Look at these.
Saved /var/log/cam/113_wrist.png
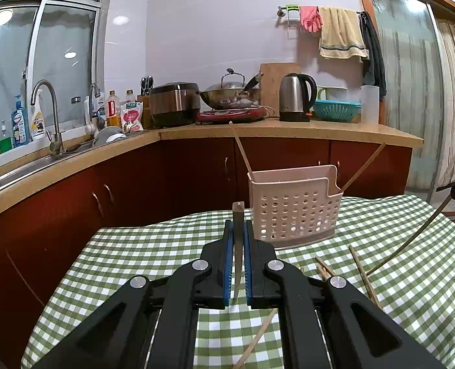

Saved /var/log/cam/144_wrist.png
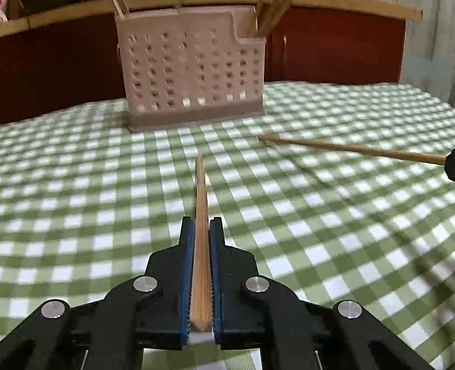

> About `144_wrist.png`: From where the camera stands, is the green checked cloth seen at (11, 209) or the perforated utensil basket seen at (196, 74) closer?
The green checked cloth.
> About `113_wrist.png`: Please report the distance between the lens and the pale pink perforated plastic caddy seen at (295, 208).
Approximately 0.338 meters.
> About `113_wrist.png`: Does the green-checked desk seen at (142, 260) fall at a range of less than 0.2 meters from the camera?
Nope.
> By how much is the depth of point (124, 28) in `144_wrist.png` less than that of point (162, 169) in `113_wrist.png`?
0.636 meters.
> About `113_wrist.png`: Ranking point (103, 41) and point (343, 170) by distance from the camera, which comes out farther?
Point (103, 41).
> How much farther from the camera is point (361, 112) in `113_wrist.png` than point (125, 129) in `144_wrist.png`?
0.484 meters.
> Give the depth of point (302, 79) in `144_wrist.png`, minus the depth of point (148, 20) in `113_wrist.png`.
-0.475 meters.
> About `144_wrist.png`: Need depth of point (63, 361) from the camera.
Approximately 0.049 meters.
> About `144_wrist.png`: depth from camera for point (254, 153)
Approximately 0.316 meters.
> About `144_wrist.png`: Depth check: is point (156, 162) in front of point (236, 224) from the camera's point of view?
Nope.
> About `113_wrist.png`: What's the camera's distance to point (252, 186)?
Approximately 0.326 meters.
